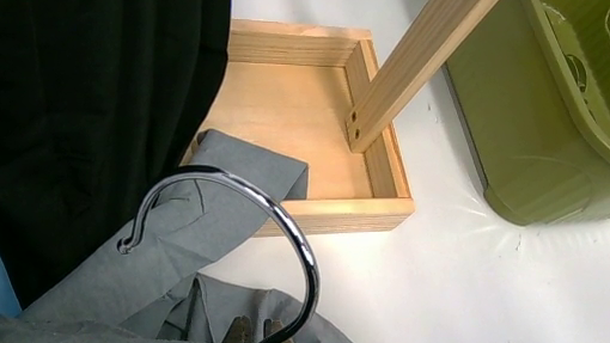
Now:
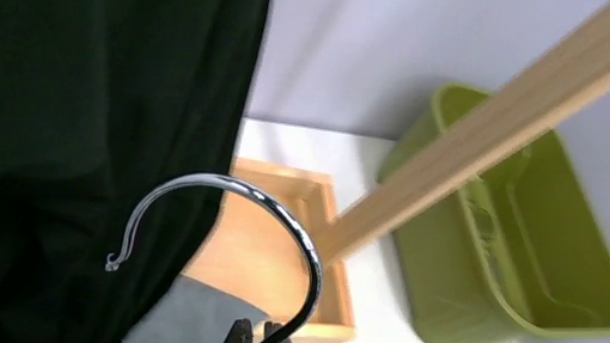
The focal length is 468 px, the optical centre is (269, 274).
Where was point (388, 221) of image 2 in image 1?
[440, 46]
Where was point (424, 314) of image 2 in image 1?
[498, 181]
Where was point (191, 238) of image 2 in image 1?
[198, 94]
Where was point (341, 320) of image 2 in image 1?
[397, 194]
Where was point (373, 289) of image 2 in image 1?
[436, 163]
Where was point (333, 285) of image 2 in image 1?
[382, 155]
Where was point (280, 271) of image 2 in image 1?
[322, 150]
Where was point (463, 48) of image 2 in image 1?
out of view
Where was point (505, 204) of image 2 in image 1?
[600, 44]
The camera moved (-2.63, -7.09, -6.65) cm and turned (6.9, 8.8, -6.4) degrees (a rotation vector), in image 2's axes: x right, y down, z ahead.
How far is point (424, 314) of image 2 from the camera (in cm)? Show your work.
Match in image 1: (498, 181)
Lens distortion: small
Without the rotation = (498, 181) rotated by (-6.9, -8.8, 6.4) degrees = (417, 263)
Shift in y = 263 - 314 = -51 px
Pixels from centre = 263 - 274 = -11 px
Depth = (focal length · move down - pixels from centre · move ahead) / shift = (468 · (-7.09) - (-11) · (-6.65)) / (-51) = (-3318.12 - 73.15) / (-51) = -3391.27 / (-51) = 66.5 cm
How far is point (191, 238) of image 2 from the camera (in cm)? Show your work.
Match in image 1: (198, 94)
Lens distortion: small
Without the rotation = (198, 94) rotated by (-6.9, -8.8, 6.4) degrees = (144, 141)
Shift in y = 141 - 238 = -97 px
Pixels from centre = 141 - 274 = -133 px
Depth = (focal length · move down - pixels from centre · move ahead) / shift = (468 · (-7.09) - (-133) · (-6.65)) / (-97) = (-3318.12 - 884.45) / (-97) = -4202.57 / (-97) = 43.3 cm
